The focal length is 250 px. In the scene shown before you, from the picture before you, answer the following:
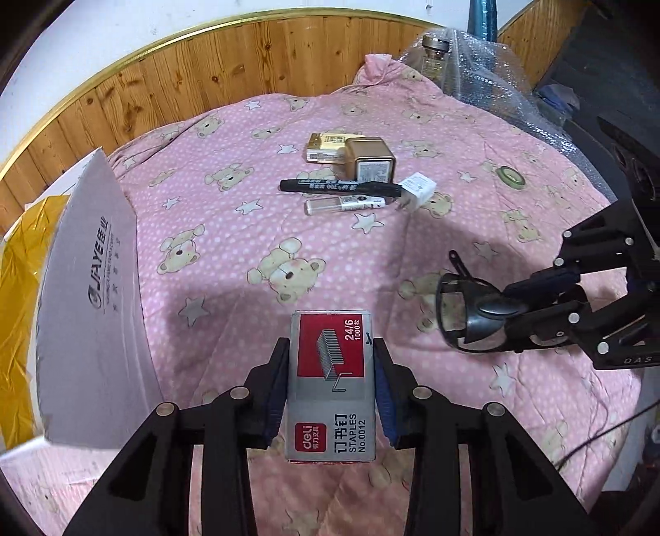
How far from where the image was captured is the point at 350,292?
202 millimetres

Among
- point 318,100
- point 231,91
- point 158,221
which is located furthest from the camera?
point 318,100

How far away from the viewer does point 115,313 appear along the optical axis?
14.2 cm

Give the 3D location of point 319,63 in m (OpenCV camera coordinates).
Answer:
(-0.023, -0.469, 0.402)

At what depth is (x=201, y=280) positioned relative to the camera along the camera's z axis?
8.31 inches

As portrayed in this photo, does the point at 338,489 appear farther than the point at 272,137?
No

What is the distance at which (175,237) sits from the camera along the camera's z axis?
0.24 m

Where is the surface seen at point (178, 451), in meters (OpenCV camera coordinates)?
(-0.045, 0.051, 0.052)

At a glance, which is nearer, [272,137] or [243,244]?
[243,244]

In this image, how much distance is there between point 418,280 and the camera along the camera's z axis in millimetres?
206

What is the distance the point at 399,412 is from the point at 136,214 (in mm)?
385

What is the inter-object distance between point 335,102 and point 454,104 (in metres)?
0.30

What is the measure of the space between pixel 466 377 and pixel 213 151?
435 millimetres

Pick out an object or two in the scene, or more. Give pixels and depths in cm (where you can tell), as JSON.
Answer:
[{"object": "white carton", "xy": [90, 297]}, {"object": "staple box", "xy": [332, 383], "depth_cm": 10.0}, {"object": "pink bear-print quilt", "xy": [231, 256], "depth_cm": 22.5}, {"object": "marker", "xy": [340, 188], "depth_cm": 25.5}]

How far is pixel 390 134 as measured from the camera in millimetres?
354

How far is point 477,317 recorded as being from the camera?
0.12 metres

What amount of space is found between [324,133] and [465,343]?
0.31 metres

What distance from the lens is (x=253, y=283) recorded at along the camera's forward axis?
0.682 feet
